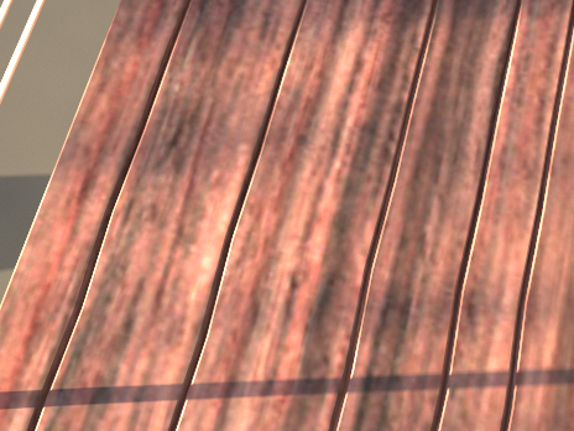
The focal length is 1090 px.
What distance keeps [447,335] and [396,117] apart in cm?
32

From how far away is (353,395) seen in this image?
1301 millimetres

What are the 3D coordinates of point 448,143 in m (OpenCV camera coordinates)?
(0.22, -0.10, 1.47)

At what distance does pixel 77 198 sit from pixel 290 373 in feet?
1.20

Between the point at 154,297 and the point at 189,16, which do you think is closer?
the point at 154,297

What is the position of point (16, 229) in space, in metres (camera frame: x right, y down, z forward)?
(-2.70, 0.14, 10.87)

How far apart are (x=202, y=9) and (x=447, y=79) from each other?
0.36 meters

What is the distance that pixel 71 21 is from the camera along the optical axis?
11.9m

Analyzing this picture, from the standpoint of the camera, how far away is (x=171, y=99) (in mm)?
1500

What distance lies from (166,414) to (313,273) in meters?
0.26

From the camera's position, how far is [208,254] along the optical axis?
1.39 metres

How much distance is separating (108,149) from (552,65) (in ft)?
2.04

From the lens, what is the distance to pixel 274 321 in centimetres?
135

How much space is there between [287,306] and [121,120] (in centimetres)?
35

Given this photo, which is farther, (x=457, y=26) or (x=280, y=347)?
(x=457, y=26)

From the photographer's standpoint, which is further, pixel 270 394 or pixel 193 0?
pixel 193 0

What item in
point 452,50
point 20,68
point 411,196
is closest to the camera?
point 411,196

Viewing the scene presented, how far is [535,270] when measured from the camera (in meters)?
1.38

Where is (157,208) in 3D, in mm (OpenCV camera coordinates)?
(-168, -9, 1420)

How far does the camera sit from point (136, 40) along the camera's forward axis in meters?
1.55

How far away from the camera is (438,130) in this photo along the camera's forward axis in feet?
4.84

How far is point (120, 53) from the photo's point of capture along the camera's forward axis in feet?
5.04

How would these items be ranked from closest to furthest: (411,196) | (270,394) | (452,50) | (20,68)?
(270,394), (411,196), (452,50), (20,68)
